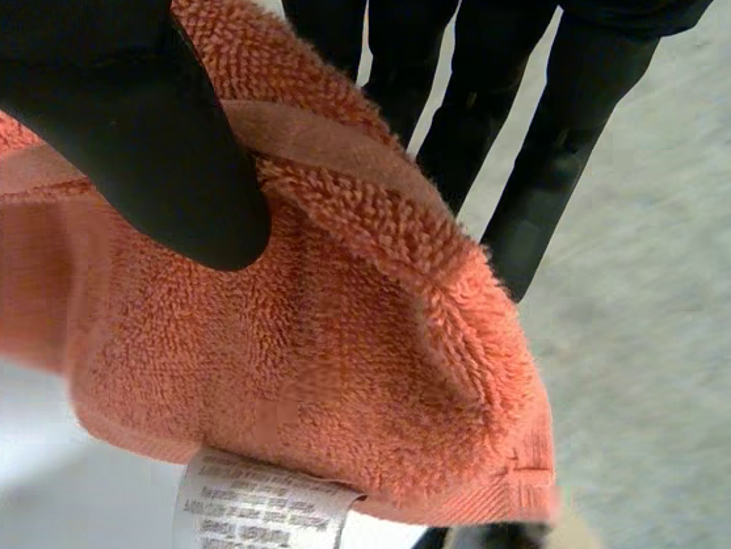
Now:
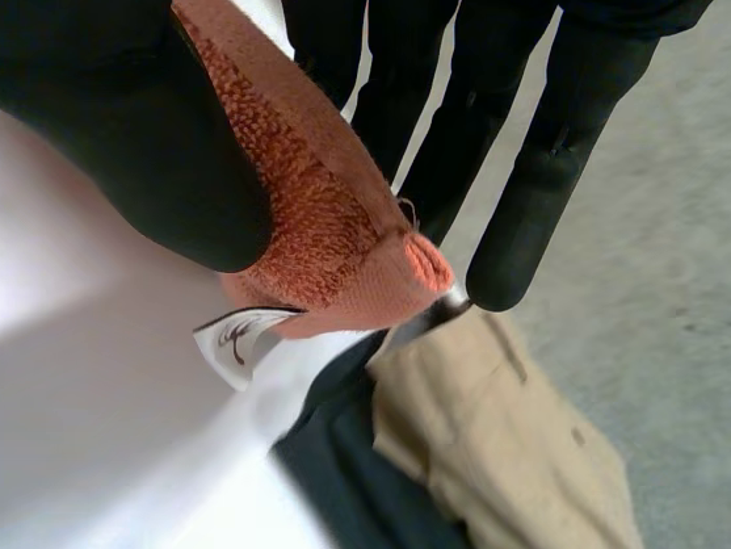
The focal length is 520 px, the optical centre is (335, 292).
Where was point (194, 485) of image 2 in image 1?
out of view
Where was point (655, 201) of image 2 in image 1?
[706, 343]
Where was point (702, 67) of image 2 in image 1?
[729, 210]
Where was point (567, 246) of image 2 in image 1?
[616, 392]
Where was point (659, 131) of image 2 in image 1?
[696, 273]
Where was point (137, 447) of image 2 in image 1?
out of view
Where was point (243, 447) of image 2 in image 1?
out of view
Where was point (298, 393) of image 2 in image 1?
out of view
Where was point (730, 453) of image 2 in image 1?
out of view
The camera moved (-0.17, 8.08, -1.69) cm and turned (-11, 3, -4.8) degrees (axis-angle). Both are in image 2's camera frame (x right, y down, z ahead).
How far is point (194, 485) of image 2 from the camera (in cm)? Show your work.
Match in image 1: out of view, so can't triangulate
Depth by eye ≈ 26.5 cm
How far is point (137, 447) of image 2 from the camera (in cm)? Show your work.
Match in image 1: out of view, so can't triangulate
Depth by eye ≈ 25.1 cm
